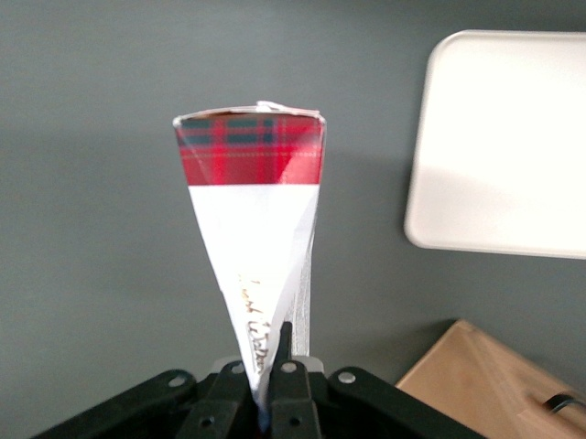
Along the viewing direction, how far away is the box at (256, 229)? 12.3 cm
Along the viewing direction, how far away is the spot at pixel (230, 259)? 12.1 cm
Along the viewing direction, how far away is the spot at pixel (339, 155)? 46.8 cm
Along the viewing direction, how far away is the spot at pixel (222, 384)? 10.9 cm
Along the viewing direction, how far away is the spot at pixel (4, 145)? 50.7 cm
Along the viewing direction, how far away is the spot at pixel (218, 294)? 56.1 cm
